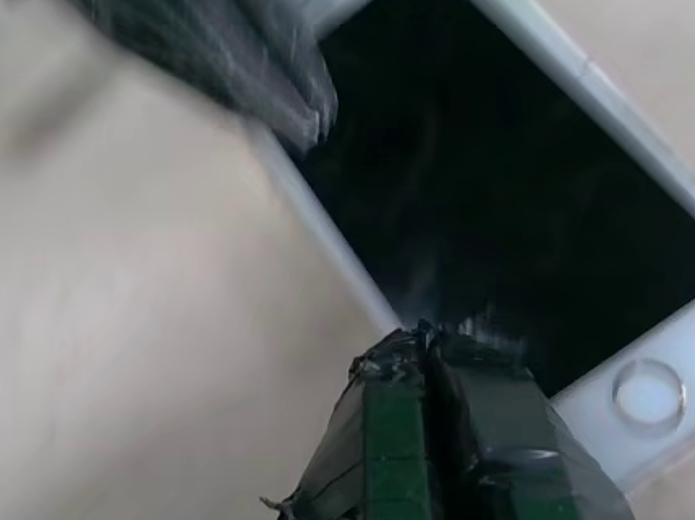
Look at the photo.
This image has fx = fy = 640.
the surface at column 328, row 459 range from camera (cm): 7
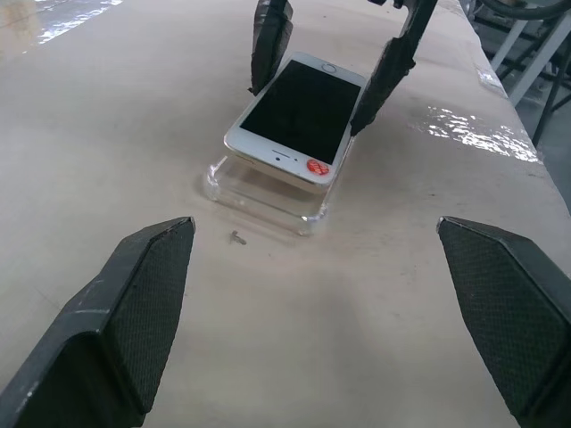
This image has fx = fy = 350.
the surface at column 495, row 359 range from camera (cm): 7
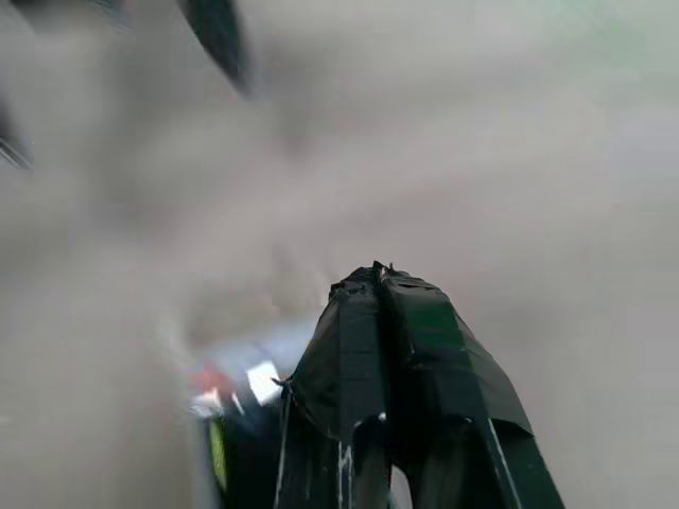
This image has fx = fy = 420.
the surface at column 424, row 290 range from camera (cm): 8
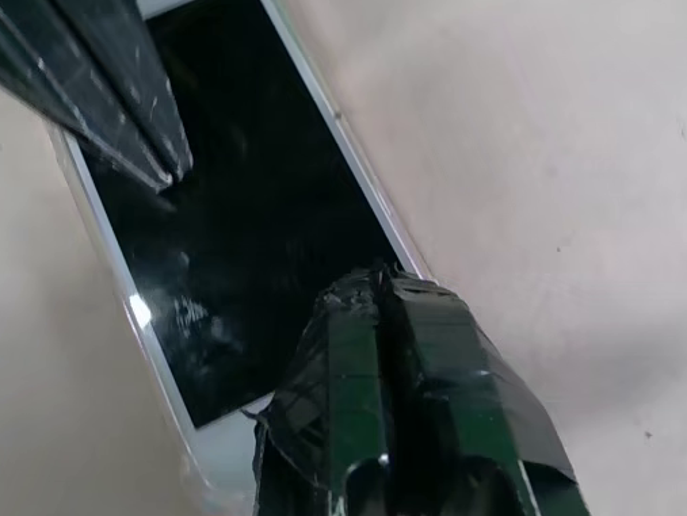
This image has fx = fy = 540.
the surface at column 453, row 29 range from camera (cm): 13
